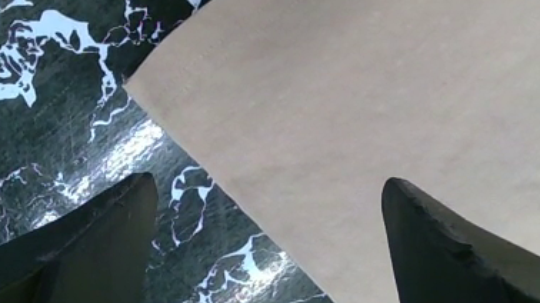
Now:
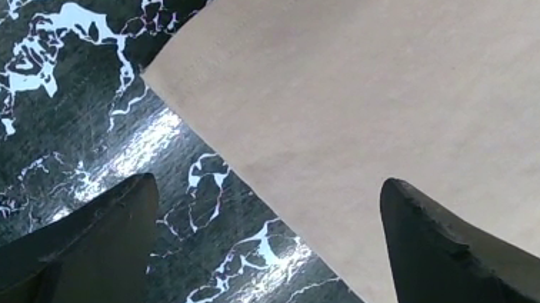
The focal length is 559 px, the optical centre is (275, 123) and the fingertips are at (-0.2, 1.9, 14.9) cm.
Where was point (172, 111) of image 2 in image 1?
[155, 123]
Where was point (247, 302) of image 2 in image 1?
out of view
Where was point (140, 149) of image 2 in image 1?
[122, 161]
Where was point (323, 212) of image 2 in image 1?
[309, 227]
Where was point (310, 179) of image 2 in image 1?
[296, 193]
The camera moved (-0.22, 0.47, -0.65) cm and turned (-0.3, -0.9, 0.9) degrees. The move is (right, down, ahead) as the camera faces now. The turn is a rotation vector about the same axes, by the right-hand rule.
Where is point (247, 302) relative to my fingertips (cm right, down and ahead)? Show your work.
In image 1: out of view, so can't triangulate
Depth ≈ 29.4 cm
Right of the camera = (x - centre x) × depth / focal length = (247 - 275) × 29.4 / 559 = -1.5 cm
Down from the camera = (y - centre y) × depth / focal length = (302 - 123) × 29.4 / 559 = 9.4 cm
From the fingertips = (right, down, depth) - fingertips = (-1.5, 9.4, 29.4) - (-0.2, 1.9, 14.9) = (-1.3, 7.5, 14.5) cm
If I closed now, would that point be between the fingertips? no
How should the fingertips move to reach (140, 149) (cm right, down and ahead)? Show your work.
In image 1: (122, 161)
Lens distortion: small
With the camera's turn undone = (122, 161) rotated by (0.3, 0.9, -0.9) degrees = (132, 160)
Disparity in y = 160 - 149 = 11 px
Pixels from centre = 160 - 123 = 37 px
Depth = (focal length × move down - pixels from centre × move ahead) / disparity = (559 × 0.47 - 37 × (-0.65)) / 11 = (262.73 - (-24.05)) / 11 = 286.78 / 11 = 26.1 cm
Right of the camera = (x - centre x) × depth / focal length = (140 - 275) × 26.1 / 559 = -6.3 cm
Down from the camera = (y - centre y) × depth / focal length = (149 - 123) × 26.1 / 559 = 1.2 cm
From the fingertips = (right, down, depth) - fingertips = (-6.3, 1.2, 26.1) - (-0.2, 1.9, 14.9) = (-6.1, -0.7, 11.2) cm
If I closed now, would that point be between the fingertips? no
